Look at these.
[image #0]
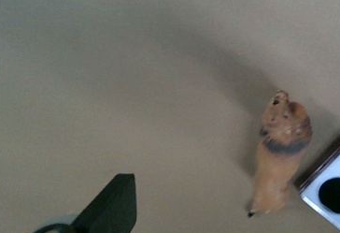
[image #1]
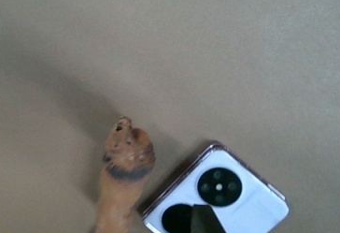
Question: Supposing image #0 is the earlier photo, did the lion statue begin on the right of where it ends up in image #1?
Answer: yes

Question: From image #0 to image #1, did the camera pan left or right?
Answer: right

